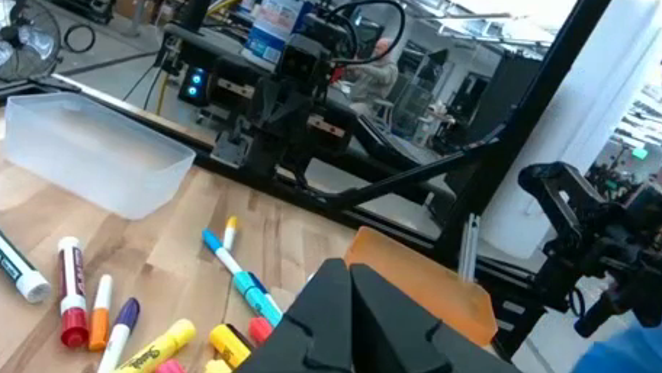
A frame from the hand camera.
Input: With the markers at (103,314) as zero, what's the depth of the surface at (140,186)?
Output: 15.6 centimeters
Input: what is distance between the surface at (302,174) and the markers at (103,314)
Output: 54.7 centimeters
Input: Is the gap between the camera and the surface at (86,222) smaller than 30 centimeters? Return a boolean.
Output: false
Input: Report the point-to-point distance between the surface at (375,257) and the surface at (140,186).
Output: 29.0 centimeters
